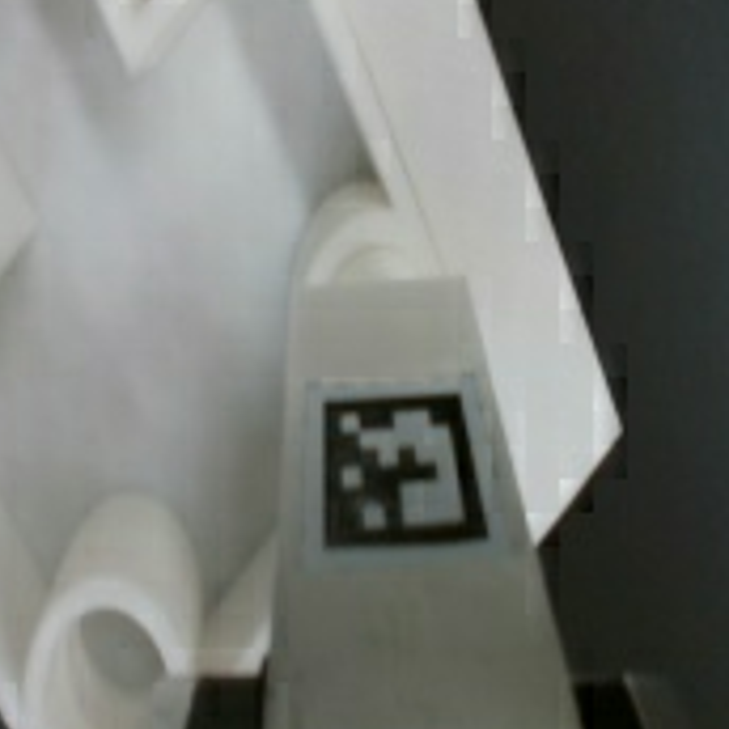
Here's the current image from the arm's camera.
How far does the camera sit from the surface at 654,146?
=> Somewhere near 0.164 metres.
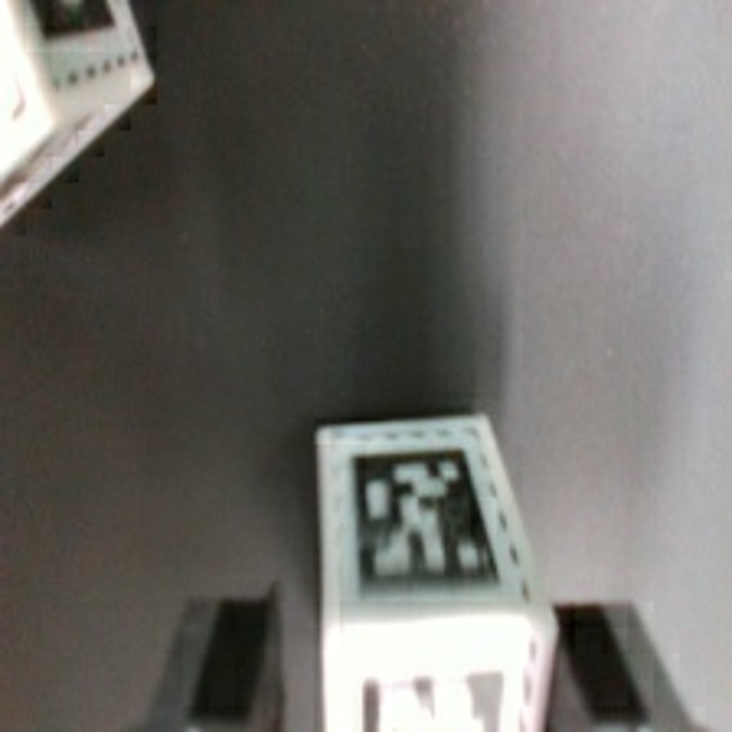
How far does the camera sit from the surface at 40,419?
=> Somewhere near 0.094 metres.
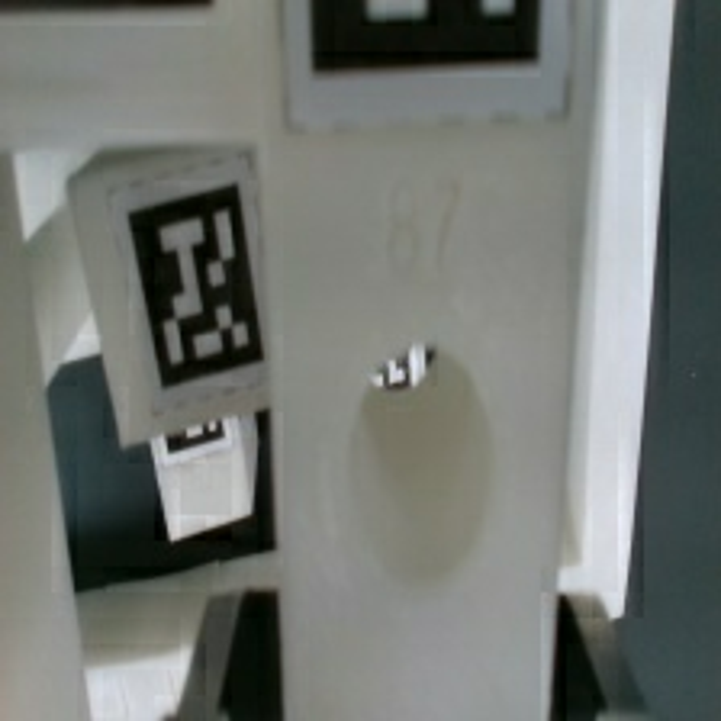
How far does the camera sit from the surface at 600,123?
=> Somewhere near 0.162 metres.
